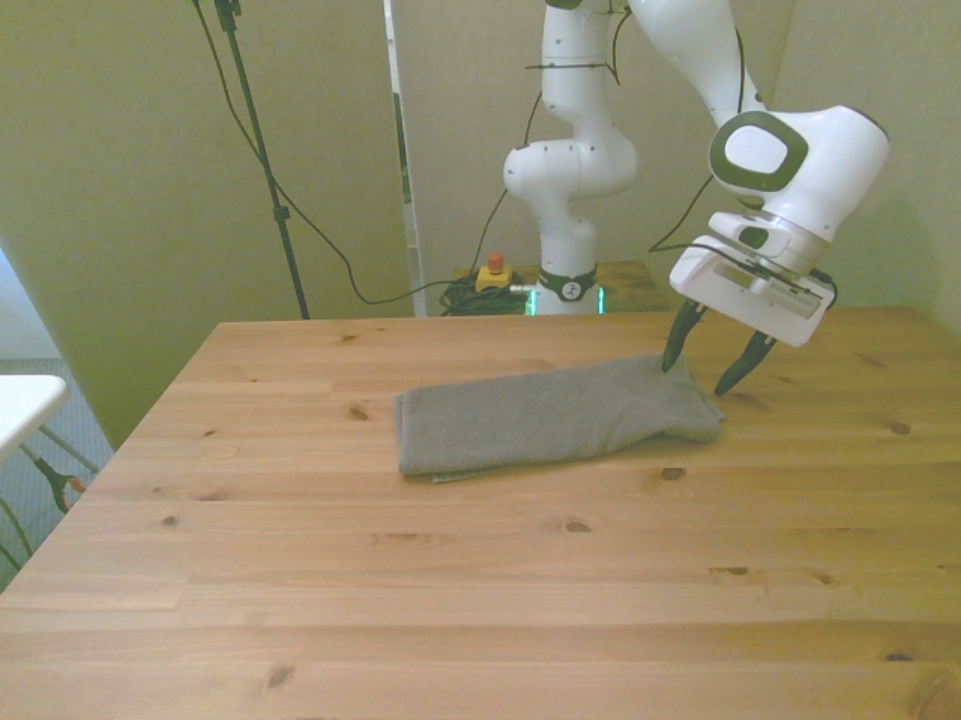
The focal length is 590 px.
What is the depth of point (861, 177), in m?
0.630
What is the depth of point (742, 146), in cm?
67.4
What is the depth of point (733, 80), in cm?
78.3
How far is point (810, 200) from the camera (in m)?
0.649
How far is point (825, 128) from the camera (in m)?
0.640
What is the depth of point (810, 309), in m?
0.723
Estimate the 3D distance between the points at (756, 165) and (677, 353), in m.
0.233
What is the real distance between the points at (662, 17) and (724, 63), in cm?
11.1
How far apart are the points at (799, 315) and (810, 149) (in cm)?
19.5
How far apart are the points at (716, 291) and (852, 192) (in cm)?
16.8
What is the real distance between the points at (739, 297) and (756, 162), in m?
0.154
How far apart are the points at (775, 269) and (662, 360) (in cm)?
16.9
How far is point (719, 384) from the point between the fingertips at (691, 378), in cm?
4.1
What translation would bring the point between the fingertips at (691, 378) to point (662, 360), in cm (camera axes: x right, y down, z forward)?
-4.0, -2.4, -1.0
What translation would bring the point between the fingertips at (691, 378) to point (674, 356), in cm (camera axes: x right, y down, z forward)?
-3.1, -2.9, -2.8
